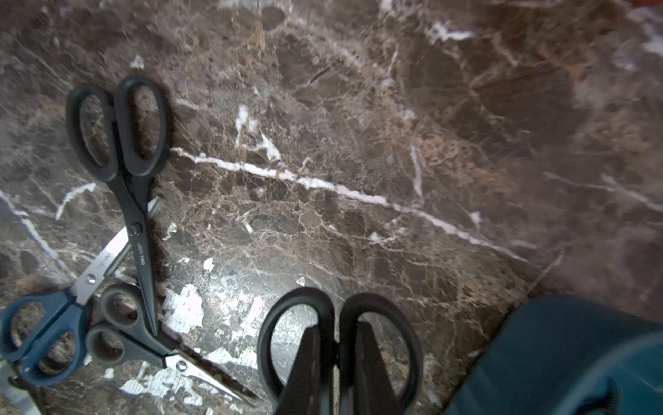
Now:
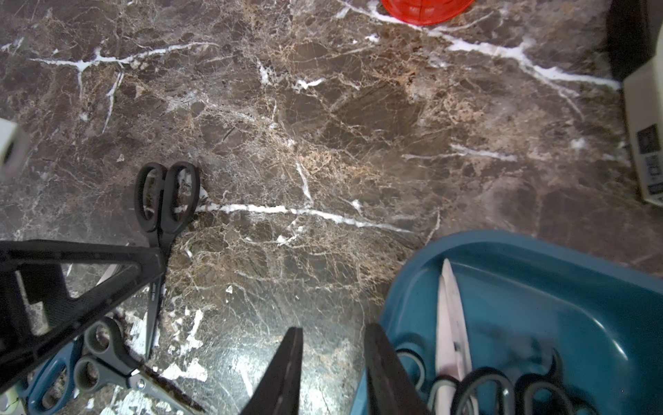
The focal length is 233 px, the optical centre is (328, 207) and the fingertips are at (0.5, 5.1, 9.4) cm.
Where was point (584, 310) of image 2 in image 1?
out of view
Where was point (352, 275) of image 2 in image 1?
[452, 293]
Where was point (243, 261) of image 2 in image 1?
[322, 253]
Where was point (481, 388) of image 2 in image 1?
out of view
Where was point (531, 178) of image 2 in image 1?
out of view
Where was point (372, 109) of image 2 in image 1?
[525, 101]
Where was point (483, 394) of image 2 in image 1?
out of view
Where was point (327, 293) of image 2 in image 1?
[419, 306]
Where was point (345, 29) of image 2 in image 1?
out of view
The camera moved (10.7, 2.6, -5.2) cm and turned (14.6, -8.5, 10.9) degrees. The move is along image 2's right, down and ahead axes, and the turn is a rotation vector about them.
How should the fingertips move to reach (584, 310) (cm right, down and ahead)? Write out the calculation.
Same point in image 1: out of view, so can't triangulate
Depth ≈ 14.9 cm
Right of the camera ≈ 16.4 cm
Down from the camera ≈ 6.2 cm
Offset = (right, down, depth) - fingertips = (16.4, 6.2, 14.9) - (0.5, 5.1, 9.4) = (15.9, 1.1, 5.5) cm
Between the fingers? no
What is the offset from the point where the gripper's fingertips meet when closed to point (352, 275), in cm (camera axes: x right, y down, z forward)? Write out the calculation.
Same point in image 1: (452, 293)
Lens distortion: small
Without the rotation = (452, 293) rotated by (-14.6, 8.5, -10.9) degrees = (547, 347)
Parallax in x = 547 - 352 = 195 px
Pixels from centre = 547 - 328 = 219 px
Depth = (focal length * move right - pixels from centre * move ahead) / parallax = (233 * 10.7 - 219 * (-5.2)) / 195 = (2493.1 - (-1138.8)) / 195 = 3631.9 / 195 = 18.6 cm
Right of the camera ≈ 1.9 cm
Down from the camera ≈ 5.0 cm
Offset = (right, down, depth) - fingertips = (1.9, 5.0, 18.6) - (0.5, 5.1, 9.4) = (1.4, -0.1, 9.2) cm
Between the fingers? no
